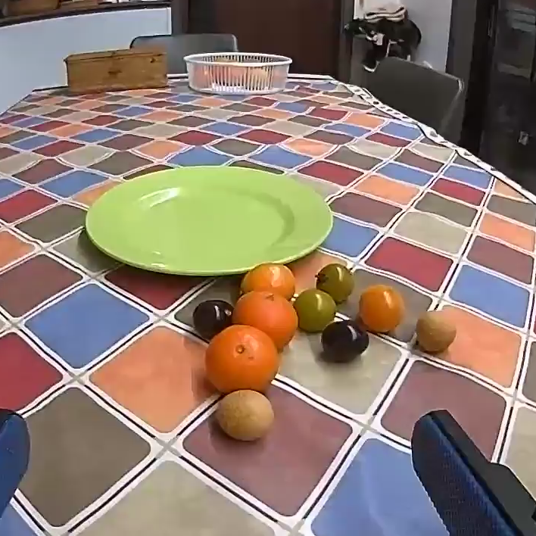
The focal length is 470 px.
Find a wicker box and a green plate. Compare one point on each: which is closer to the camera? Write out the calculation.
Wicker box: at (105, 69), depth ≈ 104.6 cm
Green plate: at (185, 219), depth ≈ 43.7 cm
Comparison: 43.7 < 104.6
Closer to the camera: green plate
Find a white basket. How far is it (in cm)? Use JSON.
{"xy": [232, 72], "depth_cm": 99.0}
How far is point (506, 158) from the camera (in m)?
1.701
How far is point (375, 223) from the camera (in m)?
0.446
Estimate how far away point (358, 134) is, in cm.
73.6
